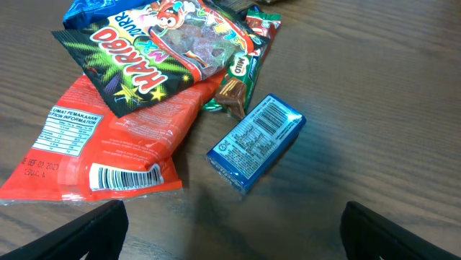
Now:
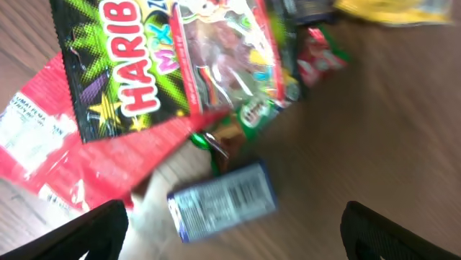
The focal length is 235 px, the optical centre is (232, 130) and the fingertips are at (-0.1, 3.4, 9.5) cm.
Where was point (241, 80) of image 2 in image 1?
[217, 46]
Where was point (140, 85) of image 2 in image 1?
[147, 73]
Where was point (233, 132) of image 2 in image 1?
[232, 84]
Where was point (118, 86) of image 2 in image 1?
[131, 77]
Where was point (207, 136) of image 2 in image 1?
[214, 99]
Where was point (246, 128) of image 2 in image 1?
[240, 77]
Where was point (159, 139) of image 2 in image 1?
[177, 104]
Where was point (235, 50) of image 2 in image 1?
[203, 31]
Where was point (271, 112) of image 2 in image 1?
[250, 61]
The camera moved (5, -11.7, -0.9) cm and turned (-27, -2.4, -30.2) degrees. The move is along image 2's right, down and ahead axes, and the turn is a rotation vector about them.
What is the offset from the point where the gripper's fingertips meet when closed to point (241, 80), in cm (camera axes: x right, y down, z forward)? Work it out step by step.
In image 1: (217, 46)
Lens distortion: small
With the camera's turn undone = (217, 46) rotated by (27, 2.4, 30.2) degrees = (320, -104)
Shift in y = -104 - 80 = -184 px
Pixels from centre = -104 - 130 = -234 px
Depth = (focal length * move down - pixels from centre * move ahead) / shift = (235 * (-11.7) - (-234) * (-0.9)) / (-184) = (-2749.5 - 210.6) / (-184) = -2960.1 / (-184) = 16.1 cm
Right of the camera = (x - centre x) * depth / focal length = (241 - 232) * 16.1 / 235 = 0.6 cm
Down from the camera = (y - centre y) * depth / focal length = (80 - 130) * 16.1 / 235 = -3.4 cm
Offset = (right, down, depth) - fingertips = (0.6, -3.4, 16.1) - (-0.1, 3.4, 9.5) = (0.7, -6.8, 6.6) cm
Between the fingers? no
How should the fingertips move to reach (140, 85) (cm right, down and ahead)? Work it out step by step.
In image 1: (147, 73)
Lens distortion: small
With the camera's turn undone = (147, 73) rotated by (27, 2.4, 30.2) degrees = (219, -114)
Shift in y = -114 - 85 = -199 px
Pixels from centre = -114 - 130 = -244 px
Depth = (focal length * move down - pixels from centre * move ahead) / shift = (235 * (-11.7) - (-244) * (-0.9)) / (-199) = (-2749.5 - 219.6) / (-199) = -2969.1 / (-199) = 14.9 cm
Right of the camera = (x - centre x) * depth / focal length = (140 - 232) * 14.9 / 235 = -5.8 cm
Down from the camera = (y - centre y) * depth / focal length = (85 - 130) * 14.9 / 235 = -2.9 cm
Offset = (right, down, depth) - fingertips = (-5.8, -2.9, 14.9) - (-0.1, 3.4, 9.5) = (-5.7, -6.3, 5.4) cm
Between the fingers? no
